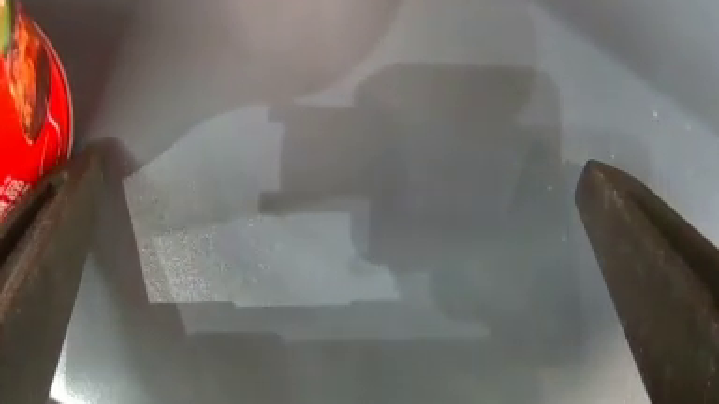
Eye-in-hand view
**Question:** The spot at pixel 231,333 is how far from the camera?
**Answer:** 0.133 metres.

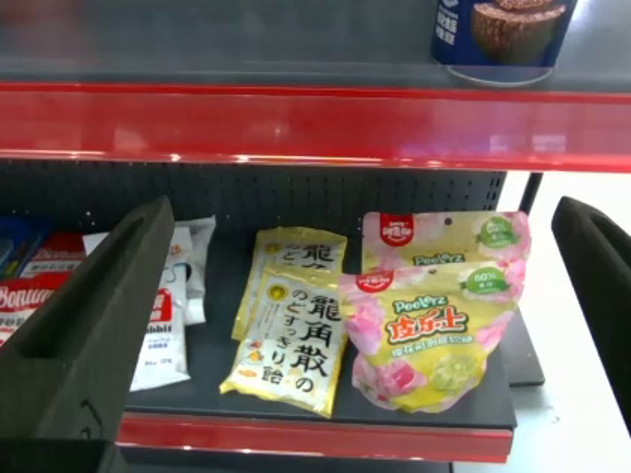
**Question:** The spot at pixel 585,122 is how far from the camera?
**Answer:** 0.244 metres.

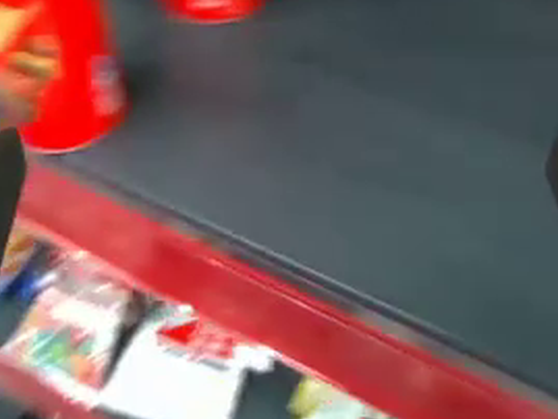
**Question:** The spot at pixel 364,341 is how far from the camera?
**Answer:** 0.303 metres.

